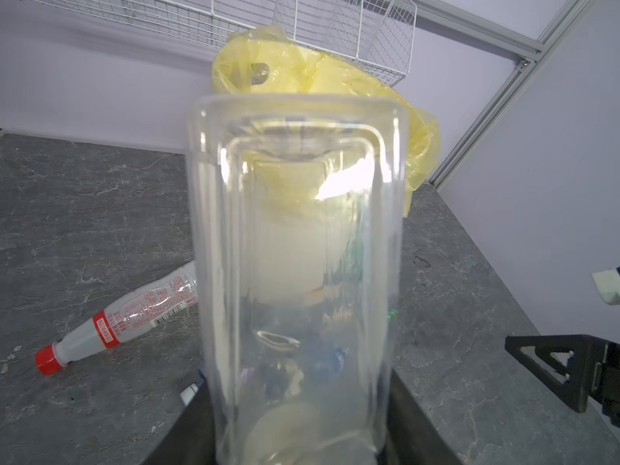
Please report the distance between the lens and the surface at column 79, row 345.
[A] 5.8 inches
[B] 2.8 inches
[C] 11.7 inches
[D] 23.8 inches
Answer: C
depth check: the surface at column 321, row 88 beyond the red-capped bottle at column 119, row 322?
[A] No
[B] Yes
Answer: B
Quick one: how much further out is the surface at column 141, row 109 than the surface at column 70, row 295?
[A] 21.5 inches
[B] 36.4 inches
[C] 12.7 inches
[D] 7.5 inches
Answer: D
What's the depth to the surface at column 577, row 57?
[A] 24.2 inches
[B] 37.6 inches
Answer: A
